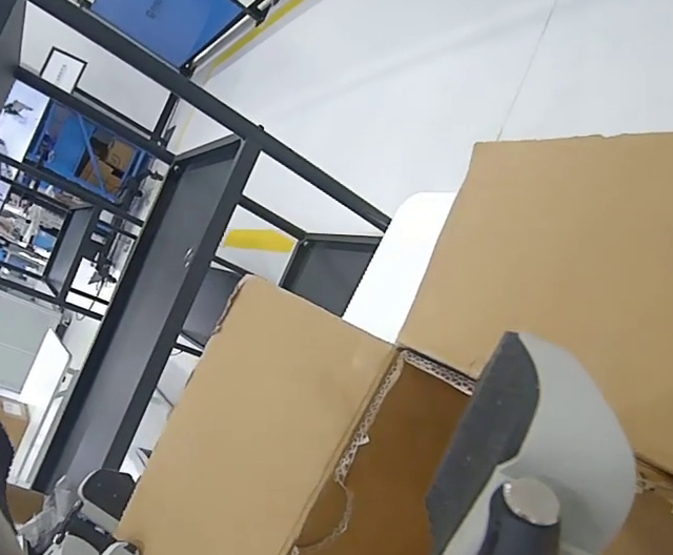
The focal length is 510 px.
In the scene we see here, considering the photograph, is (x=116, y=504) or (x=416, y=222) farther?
(x=416, y=222)

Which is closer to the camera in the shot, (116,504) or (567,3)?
(116,504)

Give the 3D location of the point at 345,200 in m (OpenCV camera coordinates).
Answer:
(0.006, -0.107, 0.792)

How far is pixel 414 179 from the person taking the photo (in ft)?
5.31

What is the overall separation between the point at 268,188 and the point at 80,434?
5.209ft

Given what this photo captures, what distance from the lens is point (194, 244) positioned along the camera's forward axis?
0.70m

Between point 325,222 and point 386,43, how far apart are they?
2.744ft

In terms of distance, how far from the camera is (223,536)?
310 mm

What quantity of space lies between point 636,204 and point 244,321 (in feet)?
0.72

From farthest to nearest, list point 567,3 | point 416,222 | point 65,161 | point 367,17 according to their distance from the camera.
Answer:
point 65,161 → point 367,17 → point 567,3 → point 416,222

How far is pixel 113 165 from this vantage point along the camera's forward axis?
313.9 centimetres

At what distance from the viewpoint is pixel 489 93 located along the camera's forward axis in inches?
60.62

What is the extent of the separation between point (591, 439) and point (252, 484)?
27.2 centimetres

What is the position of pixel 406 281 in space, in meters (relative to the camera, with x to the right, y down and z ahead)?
(0.070, 0.012, 0.567)

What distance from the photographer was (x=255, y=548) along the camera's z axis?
30.5cm

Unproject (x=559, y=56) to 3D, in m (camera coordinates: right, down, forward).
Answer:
(0.560, -0.552, 1.407)

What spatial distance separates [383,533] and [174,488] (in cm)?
14.4

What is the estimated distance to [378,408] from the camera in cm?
30.6

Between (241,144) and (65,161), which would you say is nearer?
(241,144)

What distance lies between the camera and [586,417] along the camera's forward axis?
0.08 metres

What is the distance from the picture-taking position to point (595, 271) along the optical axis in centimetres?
22.6

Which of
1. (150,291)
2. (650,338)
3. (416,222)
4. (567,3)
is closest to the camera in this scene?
(650,338)

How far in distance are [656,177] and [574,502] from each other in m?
0.18
